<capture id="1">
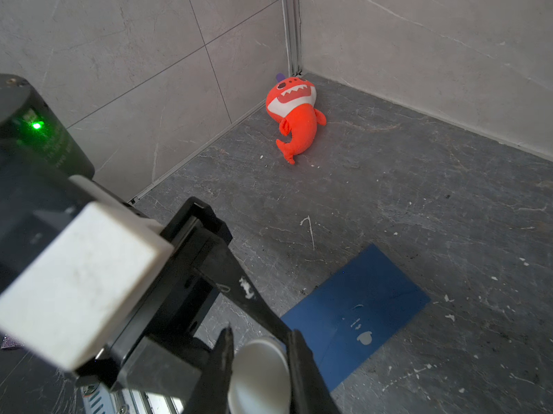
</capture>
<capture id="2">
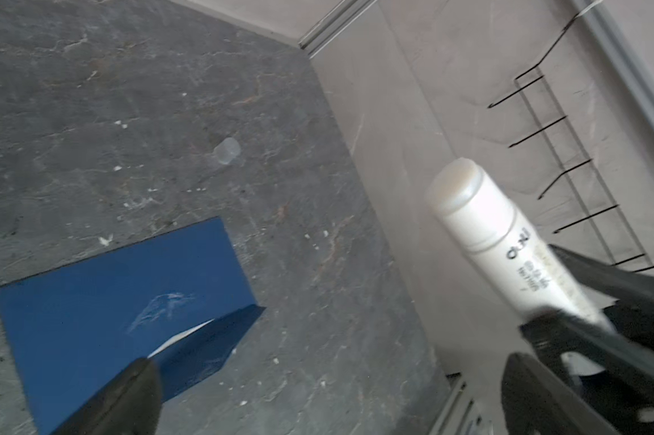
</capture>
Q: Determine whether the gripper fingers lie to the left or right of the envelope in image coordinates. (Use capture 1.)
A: left
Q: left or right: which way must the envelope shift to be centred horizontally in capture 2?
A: right
